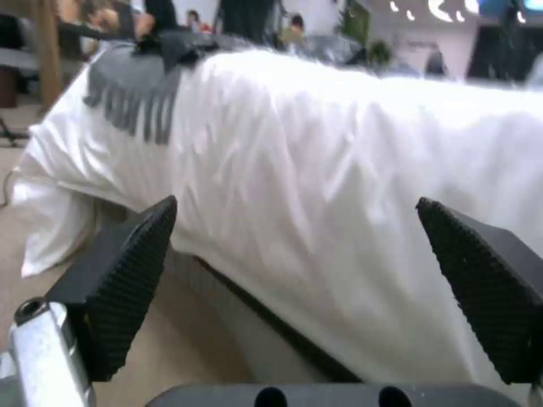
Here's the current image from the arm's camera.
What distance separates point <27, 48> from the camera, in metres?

2.337 metres

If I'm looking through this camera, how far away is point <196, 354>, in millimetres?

709 millimetres

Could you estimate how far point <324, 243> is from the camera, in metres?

0.355 metres

